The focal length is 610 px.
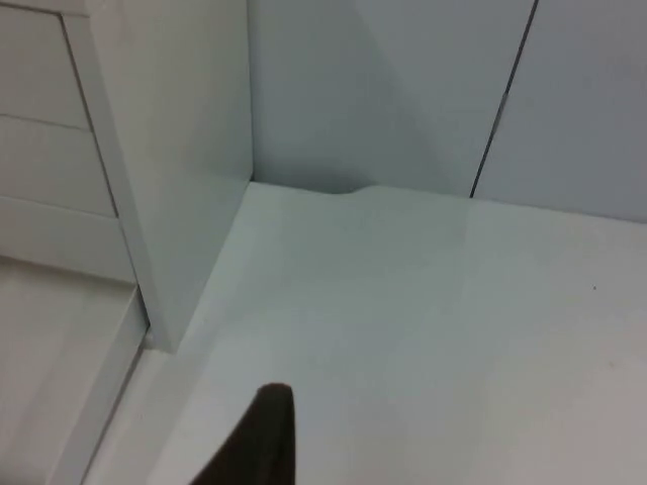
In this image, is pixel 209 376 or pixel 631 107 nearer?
pixel 209 376

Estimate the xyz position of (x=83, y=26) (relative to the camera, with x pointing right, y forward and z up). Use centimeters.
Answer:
(-12.2, 31.8, 12.0)

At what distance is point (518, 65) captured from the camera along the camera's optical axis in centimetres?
58.8

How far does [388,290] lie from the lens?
622 mm

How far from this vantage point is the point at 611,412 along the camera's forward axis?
545 mm

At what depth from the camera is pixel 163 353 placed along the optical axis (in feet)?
1.835

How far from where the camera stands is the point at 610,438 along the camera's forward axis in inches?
20.82

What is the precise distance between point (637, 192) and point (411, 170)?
0.804 ft

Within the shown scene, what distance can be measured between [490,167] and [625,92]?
148 mm

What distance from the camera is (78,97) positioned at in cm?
35.4

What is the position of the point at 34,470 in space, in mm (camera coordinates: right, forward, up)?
(-223, 482, -163)

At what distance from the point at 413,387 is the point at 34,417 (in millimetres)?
320

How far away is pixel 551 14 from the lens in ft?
1.798

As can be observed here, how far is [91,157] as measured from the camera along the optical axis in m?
0.389

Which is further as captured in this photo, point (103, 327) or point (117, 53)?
point (103, 327)

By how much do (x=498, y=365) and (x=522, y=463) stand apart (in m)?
0.093

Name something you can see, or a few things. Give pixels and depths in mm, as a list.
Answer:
- grey partition wall (404,91): 626 mm

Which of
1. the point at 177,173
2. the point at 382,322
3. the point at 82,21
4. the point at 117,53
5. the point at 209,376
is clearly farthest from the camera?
the point at 382,322
